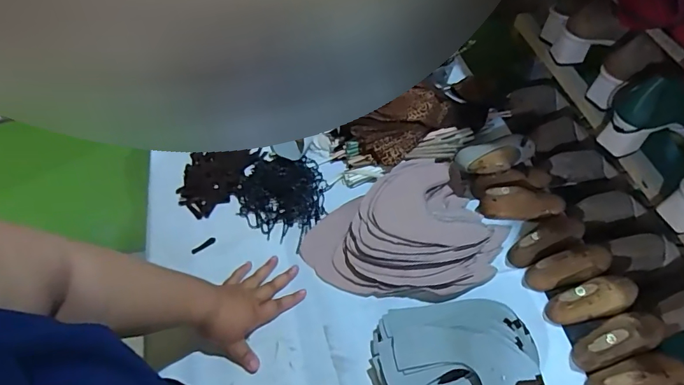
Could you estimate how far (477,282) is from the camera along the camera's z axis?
2.236ft

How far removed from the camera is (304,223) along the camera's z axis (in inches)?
30.51

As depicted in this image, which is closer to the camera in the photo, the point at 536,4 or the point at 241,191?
the point at 241,191

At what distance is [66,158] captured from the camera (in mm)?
1347

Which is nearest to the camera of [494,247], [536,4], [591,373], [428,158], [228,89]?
[591,373]

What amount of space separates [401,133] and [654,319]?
0.465m

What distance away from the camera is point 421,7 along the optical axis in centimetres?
87.0

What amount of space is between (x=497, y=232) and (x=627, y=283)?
0.191m

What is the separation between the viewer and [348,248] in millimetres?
712

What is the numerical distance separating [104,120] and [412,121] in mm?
673

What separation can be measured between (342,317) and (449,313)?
15.9 centimetres

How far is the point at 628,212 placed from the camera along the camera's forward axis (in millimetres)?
788

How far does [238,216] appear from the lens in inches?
30.93

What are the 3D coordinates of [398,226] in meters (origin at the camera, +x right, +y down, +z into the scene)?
(0.089, 0.052, 0.700)

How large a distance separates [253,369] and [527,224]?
479 millimetres

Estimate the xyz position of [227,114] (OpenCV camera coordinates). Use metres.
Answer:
(-0.269, -0.185, 1.046)

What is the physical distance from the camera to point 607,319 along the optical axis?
24.70 inches

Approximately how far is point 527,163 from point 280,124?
0.635 metres

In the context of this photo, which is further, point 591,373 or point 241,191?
point 241,191

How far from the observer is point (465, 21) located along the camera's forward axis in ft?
2.958

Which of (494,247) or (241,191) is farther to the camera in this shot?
(241,191)

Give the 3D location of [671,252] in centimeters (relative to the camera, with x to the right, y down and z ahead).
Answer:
(56.8, 10.3, 76.0)

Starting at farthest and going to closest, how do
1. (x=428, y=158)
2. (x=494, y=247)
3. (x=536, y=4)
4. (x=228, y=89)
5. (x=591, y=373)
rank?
1. (x=536, y=4)
2. (x=228, y=89)
3. (x=428, y=158)
4. (x=494, y=247)
5. (x=591, y=373)
